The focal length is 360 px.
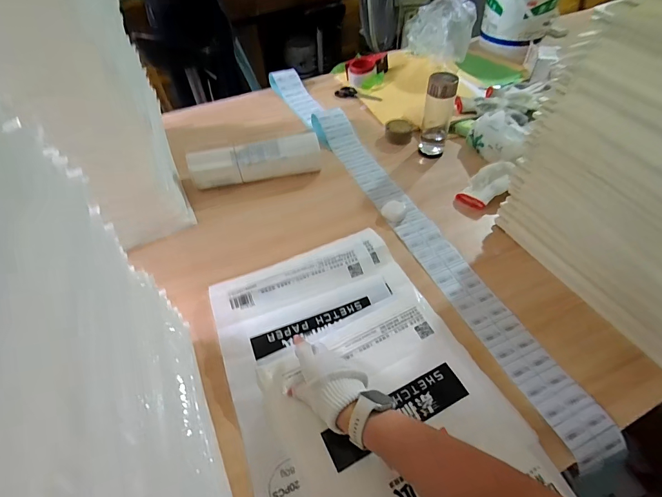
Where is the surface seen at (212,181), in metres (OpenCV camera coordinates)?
(-0.263, -0.148, 0.802)

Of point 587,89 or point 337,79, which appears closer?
point 587,89

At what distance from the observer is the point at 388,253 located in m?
0.670

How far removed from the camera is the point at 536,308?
2.091ft

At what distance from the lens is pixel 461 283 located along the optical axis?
65.0cm

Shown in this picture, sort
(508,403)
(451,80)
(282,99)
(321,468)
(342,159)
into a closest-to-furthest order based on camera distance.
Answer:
(321,468)
(508,403)
(451,80)
(342,159)
(282,99)

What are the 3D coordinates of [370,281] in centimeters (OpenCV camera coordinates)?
(7.0, 5.9, 63.8)

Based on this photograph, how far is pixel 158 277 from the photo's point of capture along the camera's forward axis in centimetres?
87.9

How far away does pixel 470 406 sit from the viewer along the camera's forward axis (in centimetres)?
49.6

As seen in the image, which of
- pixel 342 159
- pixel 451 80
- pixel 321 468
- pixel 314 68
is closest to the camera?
pixel 321 468

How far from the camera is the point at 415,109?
1.023 m

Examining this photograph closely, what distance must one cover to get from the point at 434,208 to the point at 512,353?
0.346 meters

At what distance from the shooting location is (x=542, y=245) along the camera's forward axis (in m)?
0.653

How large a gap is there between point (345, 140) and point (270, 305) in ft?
1.713

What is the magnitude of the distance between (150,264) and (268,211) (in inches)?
12.35

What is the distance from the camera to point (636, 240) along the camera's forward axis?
1.624ft

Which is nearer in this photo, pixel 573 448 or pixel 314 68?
pixel 573 448

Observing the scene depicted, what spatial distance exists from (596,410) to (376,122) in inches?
31.73

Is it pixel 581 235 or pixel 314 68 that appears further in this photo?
pixel 314 68

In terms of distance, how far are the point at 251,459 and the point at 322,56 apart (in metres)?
2.645

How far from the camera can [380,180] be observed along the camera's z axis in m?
0.836

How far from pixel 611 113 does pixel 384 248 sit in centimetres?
37.8

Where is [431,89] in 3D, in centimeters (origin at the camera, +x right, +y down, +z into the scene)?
(22.1, -35.0, 79.6)
